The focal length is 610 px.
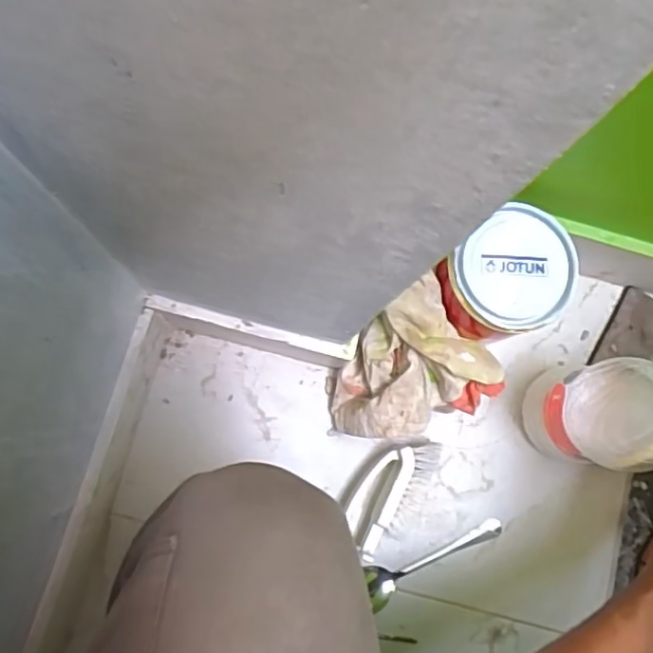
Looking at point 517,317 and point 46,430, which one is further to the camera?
point 517,317

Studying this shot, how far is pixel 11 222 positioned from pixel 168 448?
371 mm

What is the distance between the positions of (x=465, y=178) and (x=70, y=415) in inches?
12.94

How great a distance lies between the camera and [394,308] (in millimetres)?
527

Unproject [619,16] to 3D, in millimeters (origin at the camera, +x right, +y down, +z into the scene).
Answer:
(45, -48, 93)

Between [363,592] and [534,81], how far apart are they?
234mm

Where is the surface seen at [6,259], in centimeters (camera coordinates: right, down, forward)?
(-13.2, -2.8, 24.9)

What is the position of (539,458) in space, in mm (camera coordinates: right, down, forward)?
(217, 135, 616)

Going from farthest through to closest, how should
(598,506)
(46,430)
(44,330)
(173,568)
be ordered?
(598,506) > (46,430) > (44,330) > (173,568)

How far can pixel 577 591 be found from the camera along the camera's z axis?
601 mm

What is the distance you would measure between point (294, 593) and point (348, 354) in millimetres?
287

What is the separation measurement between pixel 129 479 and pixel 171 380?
0.101m

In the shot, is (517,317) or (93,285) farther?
(517,317)

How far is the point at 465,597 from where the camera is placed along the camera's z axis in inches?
23.01

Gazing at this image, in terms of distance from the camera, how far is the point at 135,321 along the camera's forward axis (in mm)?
490

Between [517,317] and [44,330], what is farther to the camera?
[517,317]

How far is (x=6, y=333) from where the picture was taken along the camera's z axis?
0.268m

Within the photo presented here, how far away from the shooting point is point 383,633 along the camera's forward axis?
22.38 inches

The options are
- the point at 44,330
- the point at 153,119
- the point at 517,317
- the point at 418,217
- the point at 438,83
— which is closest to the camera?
the point at 438,83

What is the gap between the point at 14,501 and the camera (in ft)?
1.142

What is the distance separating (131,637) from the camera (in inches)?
9.88

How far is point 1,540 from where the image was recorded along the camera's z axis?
34.3 cm

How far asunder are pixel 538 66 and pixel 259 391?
0.508m
